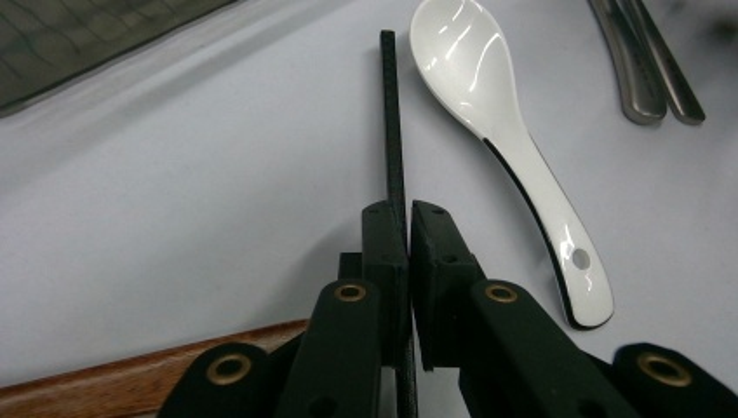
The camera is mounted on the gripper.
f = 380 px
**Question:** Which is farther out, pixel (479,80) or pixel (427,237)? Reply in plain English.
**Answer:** Pixel (479,80), it's more distant.

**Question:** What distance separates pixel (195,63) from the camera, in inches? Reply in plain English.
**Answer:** It's roughly 5.9 in from the lens.

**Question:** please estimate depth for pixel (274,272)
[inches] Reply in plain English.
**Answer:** Depth: 4.4 in.

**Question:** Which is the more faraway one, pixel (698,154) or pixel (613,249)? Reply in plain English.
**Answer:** Pixel (698,154) is more distant.

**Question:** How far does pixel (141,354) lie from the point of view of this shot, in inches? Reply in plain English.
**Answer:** 3.9 in.

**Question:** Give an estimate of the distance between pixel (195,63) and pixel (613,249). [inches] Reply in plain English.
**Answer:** About 6.7 in.

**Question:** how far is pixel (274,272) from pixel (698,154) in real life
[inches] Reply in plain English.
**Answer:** Around 7.1 in.

